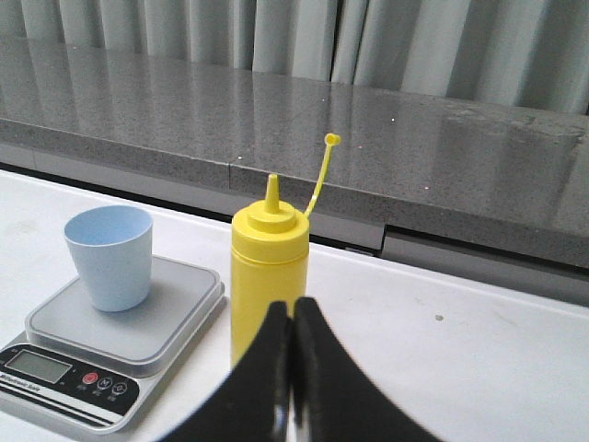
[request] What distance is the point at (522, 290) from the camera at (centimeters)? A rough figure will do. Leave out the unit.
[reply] 57
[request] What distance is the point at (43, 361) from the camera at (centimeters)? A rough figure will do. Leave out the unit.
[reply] 39
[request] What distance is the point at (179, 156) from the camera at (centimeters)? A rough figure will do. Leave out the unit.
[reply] 64
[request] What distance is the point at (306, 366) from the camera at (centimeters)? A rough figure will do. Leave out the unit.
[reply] 8
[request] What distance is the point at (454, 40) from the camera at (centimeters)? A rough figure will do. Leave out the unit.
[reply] 104
